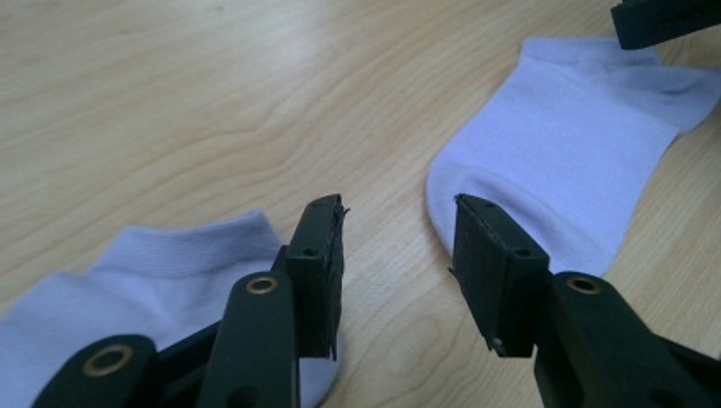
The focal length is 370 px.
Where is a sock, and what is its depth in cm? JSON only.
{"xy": [556, 150], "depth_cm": 17.5}
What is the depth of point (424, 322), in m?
0.134
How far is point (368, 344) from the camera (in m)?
0.129
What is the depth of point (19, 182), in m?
0.155
